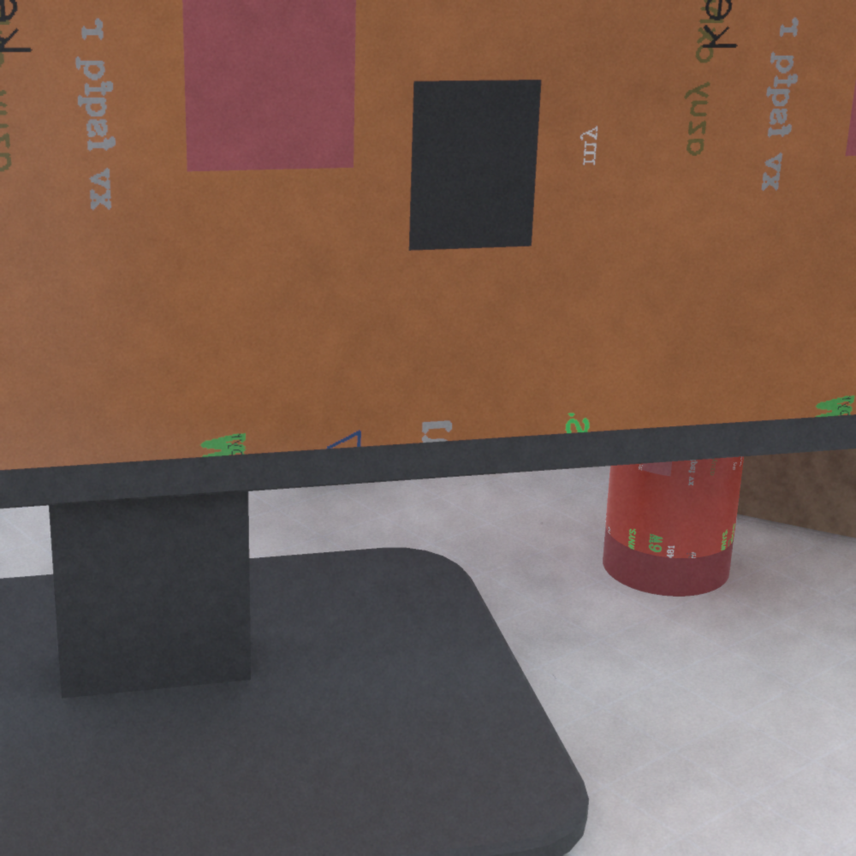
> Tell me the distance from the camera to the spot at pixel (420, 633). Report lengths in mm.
494
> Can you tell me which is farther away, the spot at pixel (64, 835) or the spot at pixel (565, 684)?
spot at pixel (565, 684)
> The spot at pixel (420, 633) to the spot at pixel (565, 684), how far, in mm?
48
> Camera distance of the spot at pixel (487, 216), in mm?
416
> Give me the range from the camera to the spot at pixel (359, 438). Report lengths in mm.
432
